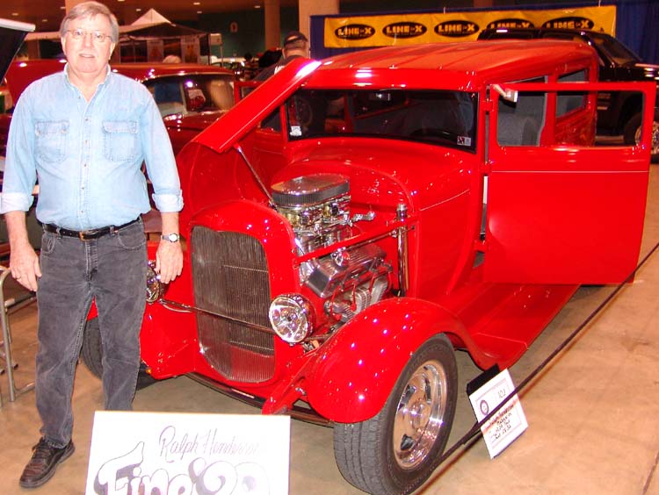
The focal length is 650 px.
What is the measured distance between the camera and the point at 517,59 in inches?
149

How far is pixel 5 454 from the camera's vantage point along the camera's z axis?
3.14 m

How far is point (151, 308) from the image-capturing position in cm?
329

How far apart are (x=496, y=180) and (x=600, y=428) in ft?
4.49

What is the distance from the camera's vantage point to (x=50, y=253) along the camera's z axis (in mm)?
2588

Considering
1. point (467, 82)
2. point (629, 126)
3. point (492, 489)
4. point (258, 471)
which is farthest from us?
point (629, 126)

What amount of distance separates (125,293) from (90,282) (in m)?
0.15

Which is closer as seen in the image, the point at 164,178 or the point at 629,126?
the point at 164,178

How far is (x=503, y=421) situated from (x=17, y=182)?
2.35m

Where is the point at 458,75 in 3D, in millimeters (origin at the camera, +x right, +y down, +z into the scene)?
(677, -903, 3402)

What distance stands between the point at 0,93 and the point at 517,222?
8.07m

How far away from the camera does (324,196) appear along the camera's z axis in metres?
2.91

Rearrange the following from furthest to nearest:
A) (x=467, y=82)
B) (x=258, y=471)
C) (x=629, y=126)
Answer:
(x=629, y=126), (x=467, y=82), (x=258, y=471)

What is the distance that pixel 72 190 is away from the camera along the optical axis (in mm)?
2467

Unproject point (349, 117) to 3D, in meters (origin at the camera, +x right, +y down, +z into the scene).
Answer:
(0.12, -0.77, 3.81)

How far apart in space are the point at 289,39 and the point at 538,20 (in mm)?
8354

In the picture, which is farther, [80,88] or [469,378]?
[469,378]

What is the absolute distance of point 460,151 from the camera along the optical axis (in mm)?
3479

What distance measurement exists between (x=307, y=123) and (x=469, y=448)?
2118 mm

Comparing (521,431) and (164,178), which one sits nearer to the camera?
(164,178)

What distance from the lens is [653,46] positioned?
12336 mm

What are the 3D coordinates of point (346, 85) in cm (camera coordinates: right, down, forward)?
(10, -92, 367)

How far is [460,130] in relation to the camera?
3479 millimetres
